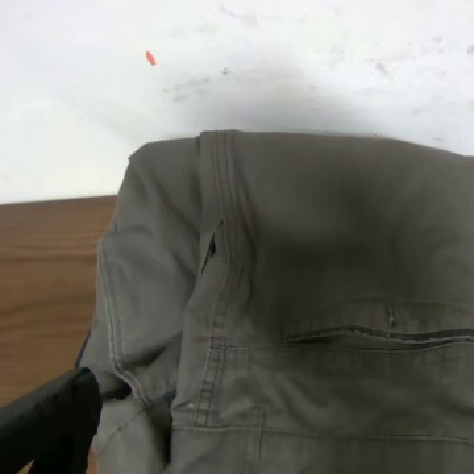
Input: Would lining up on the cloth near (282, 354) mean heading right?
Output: no
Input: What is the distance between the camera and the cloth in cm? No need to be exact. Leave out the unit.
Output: 28
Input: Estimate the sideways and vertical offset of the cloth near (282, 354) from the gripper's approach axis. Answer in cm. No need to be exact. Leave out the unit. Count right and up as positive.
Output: -1, -12
